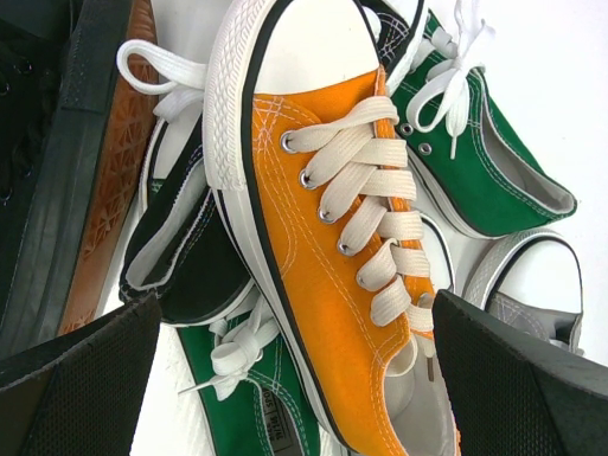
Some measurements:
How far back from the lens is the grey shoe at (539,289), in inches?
12.4

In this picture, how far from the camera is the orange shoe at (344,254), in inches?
7.9

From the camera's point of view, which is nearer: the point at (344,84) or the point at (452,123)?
point at (344,84)

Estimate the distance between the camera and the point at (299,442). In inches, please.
9.8

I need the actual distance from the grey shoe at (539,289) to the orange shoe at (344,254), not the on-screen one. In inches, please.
7.3

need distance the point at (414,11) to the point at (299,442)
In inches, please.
9.6

